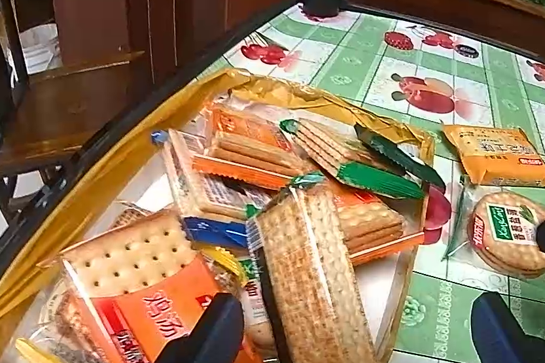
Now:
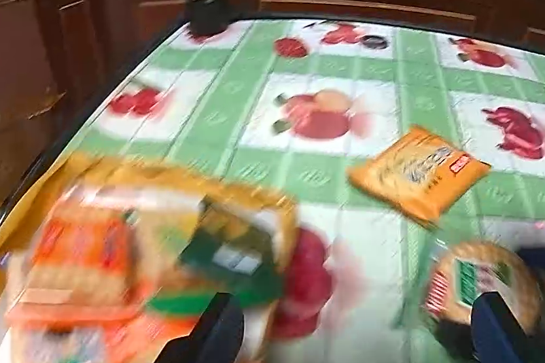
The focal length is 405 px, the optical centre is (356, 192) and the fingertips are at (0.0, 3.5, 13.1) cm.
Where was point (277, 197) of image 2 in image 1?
[419, 134]
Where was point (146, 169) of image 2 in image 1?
[303, 93]
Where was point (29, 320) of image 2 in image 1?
[209, 172]
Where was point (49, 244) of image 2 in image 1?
[222, 124]
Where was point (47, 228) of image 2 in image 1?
[214, 115]
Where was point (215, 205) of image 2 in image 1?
[369, 129]
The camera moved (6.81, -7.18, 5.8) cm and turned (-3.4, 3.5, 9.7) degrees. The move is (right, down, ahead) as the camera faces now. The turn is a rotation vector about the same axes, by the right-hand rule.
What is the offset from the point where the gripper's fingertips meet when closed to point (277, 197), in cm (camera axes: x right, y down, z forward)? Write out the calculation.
Same point in image 1: (419, 134)
Lens distortion: small
Corrected for the turn = (419, 134) rotated by (3.4, -3.5, -9.7) degrees = (382, 102)
Disparity in x = 382 - 277 = 105 px
Pixels from centre = 382 - 356 = 26 px
Depth = (focal length * move right - pixels from centre * move ahead) / disparity = (405 * 6.81 - 26 * 5.8) / 105 = (2758.05 - 150.8) / 105 = 2607.25 / 105 = 24.8 cm
Right of the camera = (x - centre x) * depth / focal length = (277 - 356) * 24.8 / 405 = -4.8 cm
Down from the camera = (y - centre y) * depth / focal length = (197 - 192) * 24.8 / 405 = 0.3 cm
Offset = (right, down, depth) - fingertips = (-4.8, 0.3, 24.8) - (0.0, 3.5, 13.1) = (-4.8, -3.2, 11.7) cm
Would the fingertips close on that exact spot? no
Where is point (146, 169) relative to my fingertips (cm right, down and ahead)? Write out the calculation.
Same point in image 1: (303, 93)
Lens distortion: too large to triangulate
Estimated depth ~ 25.1 cm
Right of the camera ~ -14.4 cm
Down from the camera ~ -1.6 cm
Offset = (right, down, depth) - fingertips = (-14.4, -1.6, 25.1) - (0.0, 3.5, 13.1) = (-14.4, -5.1, 12.0) cm
Would the fingertips close on that exact spot? no
